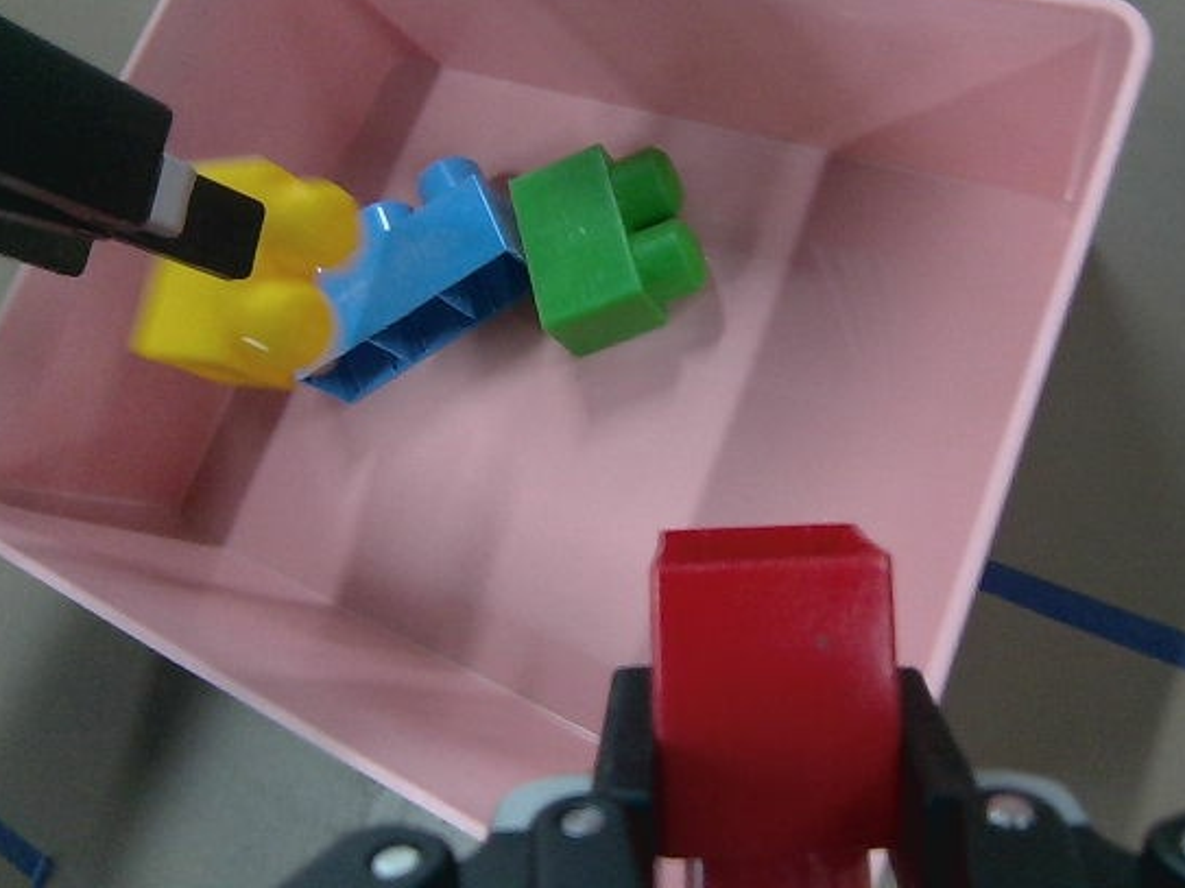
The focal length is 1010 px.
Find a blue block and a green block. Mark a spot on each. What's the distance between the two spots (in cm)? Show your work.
Blue block: at (437, 267), depth ~ 37.1 cm
Green block: at (612, 254), depth ~ 35.1 cm
Offset across the image ~ 6.5 cm
Depth offset = 37.1 - 35.1 = 2.0 cm
Distance = sqrt(offset across the image**2 + depth offset**2) = sqrt(6.5**2 + 2.0**2) = 6.8 cm
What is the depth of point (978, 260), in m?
0.346
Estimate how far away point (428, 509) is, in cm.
38.4
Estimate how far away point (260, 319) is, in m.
0.296
